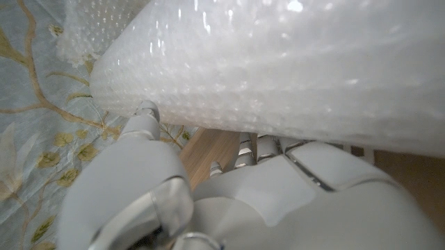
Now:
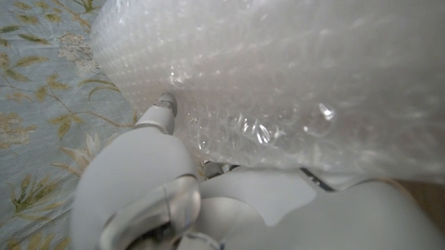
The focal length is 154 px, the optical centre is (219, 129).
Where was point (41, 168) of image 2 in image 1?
out of view
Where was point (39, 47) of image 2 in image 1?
out of view
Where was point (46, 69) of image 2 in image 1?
out of view
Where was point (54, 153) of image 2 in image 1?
out of view
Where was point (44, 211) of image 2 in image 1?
out of view
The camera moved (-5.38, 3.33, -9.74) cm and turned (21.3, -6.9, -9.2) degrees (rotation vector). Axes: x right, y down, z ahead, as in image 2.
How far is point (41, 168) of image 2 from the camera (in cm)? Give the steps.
Same point in image 1: out of view, so can't triangulate
Estimated depth ≈ 29.2 cm
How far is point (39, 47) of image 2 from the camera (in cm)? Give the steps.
Same point in image 1: out of view, so can't triangulate
Estimated depth ≈ 35.2 cm
